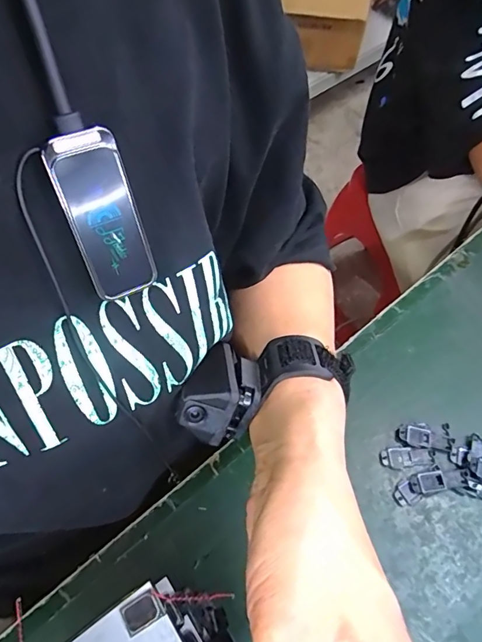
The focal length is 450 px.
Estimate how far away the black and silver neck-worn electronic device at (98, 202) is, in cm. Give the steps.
Endpoints: (72, 131), (128, 295)
True size ≈ 6.8 cm
Apparent size = √((128 − 72)² + (295 − 131)²) = 173 px
Distance = focal length × true size ÷ apparent size = 450 × 6.8 ÷ 173 = 17.7 cm
